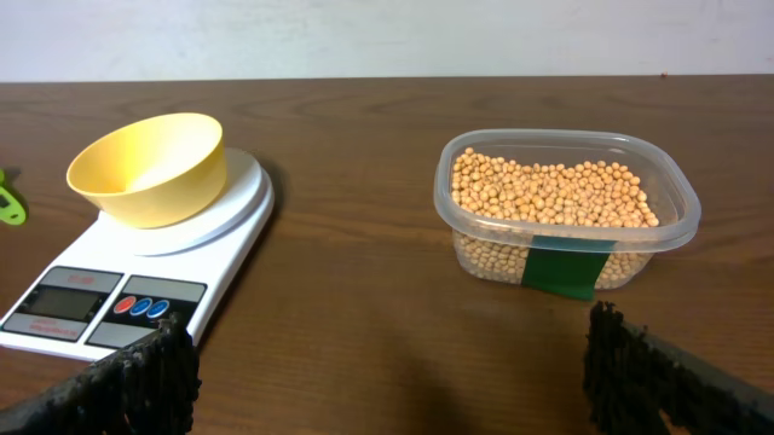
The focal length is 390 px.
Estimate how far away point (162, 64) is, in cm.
64.0
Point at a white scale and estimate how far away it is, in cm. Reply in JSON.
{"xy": [133, 276], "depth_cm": 29.6}
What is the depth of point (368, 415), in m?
0.23
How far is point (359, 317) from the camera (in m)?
0.28
